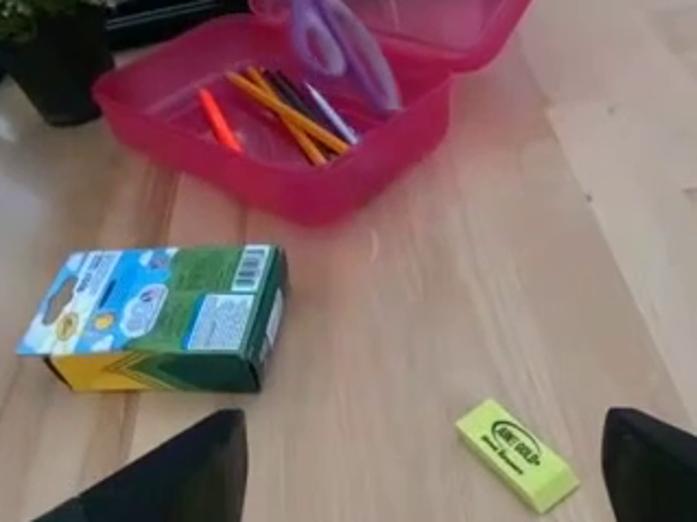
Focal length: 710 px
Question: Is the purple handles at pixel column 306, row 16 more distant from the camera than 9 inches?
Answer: Yes

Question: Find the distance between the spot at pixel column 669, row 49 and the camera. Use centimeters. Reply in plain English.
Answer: The camera is separated from the spot at pixel column 669, row 49 by 46.9 centimeters.

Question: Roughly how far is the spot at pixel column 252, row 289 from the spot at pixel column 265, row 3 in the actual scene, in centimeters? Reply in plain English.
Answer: The spot at pixel column 252, row 289 and the spot at pixel column 265, row 3 are 27.3 centimeters apart.

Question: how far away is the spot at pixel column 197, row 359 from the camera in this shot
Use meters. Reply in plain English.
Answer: Looking through the camera, the spot at pixel column 197, row 359 is about 0.310 meters away.

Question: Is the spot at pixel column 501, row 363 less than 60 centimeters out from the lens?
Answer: Yes

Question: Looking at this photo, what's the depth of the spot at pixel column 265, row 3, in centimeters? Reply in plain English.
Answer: The distance from the camera to the spot at pixel column 265, row 3 is 52.1 centimeters.

